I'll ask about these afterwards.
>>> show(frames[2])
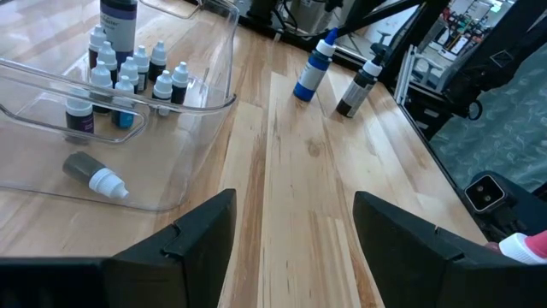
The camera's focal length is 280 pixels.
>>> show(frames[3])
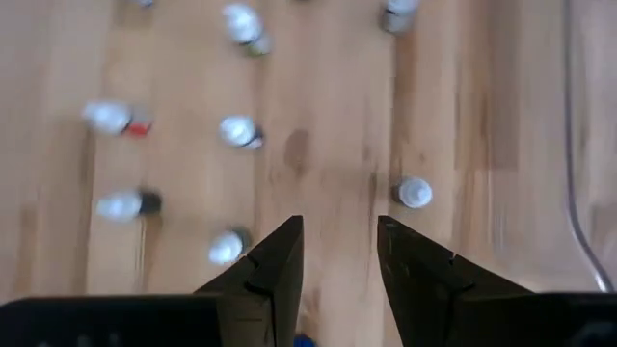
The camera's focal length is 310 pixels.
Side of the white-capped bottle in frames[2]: left.
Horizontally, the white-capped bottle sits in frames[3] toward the right.
